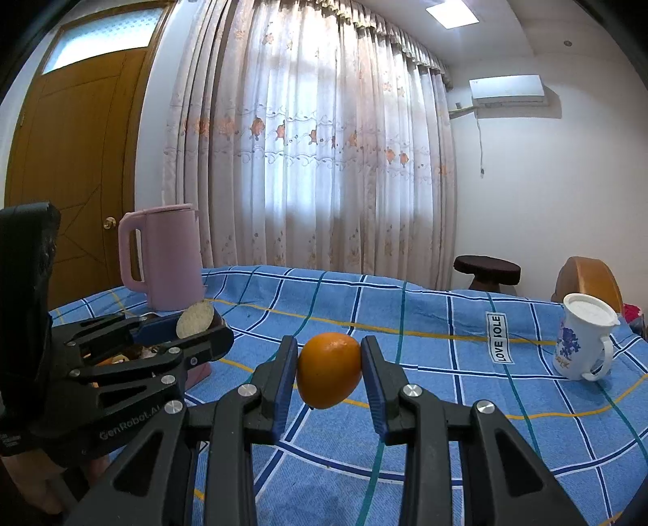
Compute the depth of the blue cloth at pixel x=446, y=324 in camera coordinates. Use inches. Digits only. 13.4
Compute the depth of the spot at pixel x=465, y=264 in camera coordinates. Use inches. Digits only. 69.1
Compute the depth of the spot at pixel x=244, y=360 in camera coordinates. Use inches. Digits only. 11.6
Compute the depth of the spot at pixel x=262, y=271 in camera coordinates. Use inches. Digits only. 20.4
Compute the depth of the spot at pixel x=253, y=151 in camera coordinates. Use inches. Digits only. 41.3
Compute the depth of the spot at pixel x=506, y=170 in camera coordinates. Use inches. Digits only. 68.6
